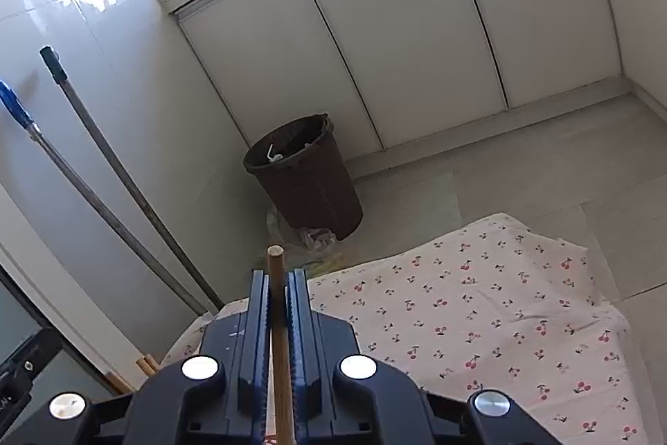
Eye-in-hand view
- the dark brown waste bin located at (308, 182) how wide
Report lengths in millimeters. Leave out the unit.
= 215
